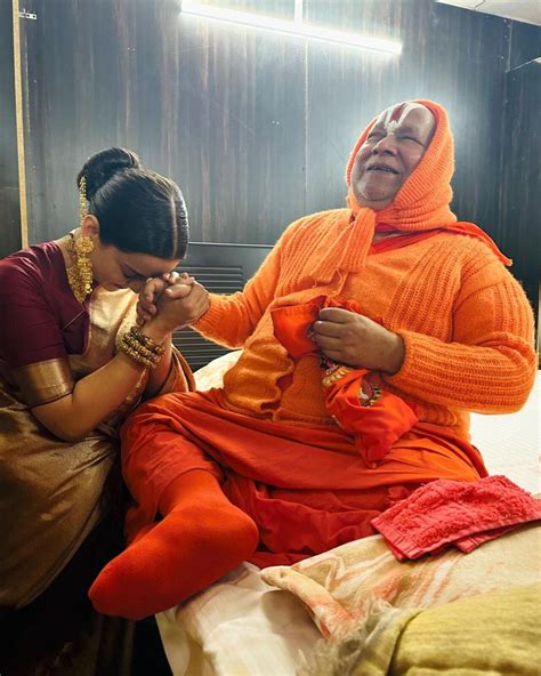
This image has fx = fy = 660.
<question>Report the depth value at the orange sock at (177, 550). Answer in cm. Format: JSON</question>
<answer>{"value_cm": 89.8}</answer>
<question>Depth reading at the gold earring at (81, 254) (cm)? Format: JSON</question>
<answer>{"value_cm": 112.2}</answer>
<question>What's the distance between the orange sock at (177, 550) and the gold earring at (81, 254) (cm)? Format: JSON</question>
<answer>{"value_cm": 52.6}</answer>
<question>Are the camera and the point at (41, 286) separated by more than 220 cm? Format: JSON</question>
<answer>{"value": false}</answer>
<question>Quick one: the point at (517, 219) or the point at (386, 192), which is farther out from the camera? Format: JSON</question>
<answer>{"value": "point at (517, 219)"}</answer>
